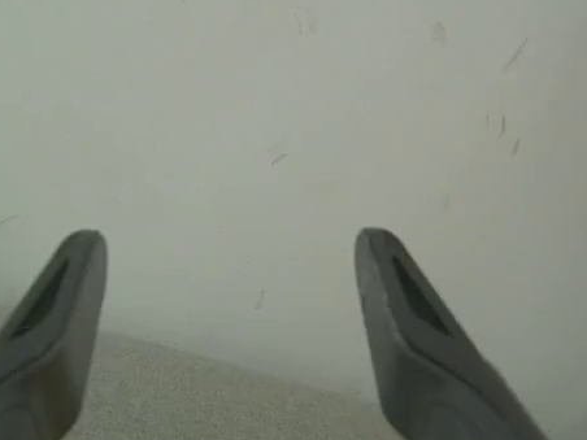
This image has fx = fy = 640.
**Question:** Range to pixel (160,421) in millimetres? A rough figure will do. Number only.
**Answer:** 357

**Question:** Compute the depth of pixel (157,21) in camera coordinates. Measure in millimetres. A rough figure will do. Number only.
**Answer:** 466

**Question:** Not the pixel distance, the real one: how far is pixel (157,21) from pixel (37,38) in millimetres? A rough figure will do. Number only.
**Answer:** 91

**Question:** What's the range from the camera to pixel (361,25) in millimetres? A rough figure will do. Number only.
**Answer:** 481

**Question:** How far away does pixel (482,181) sit from the point where this was shot in millimetres? A rough figure will do. Number only.
**Answer:** 540

**Question:** Give me the range from the camera to pixel (37,38). Measure in millimetres. A rough figure will do. Number only.
**Answer:** 462

**Question:** Do you think pixel (131,345) or pixel (514,194) is closer to the camera?
**Answer:** pixel (131,345)

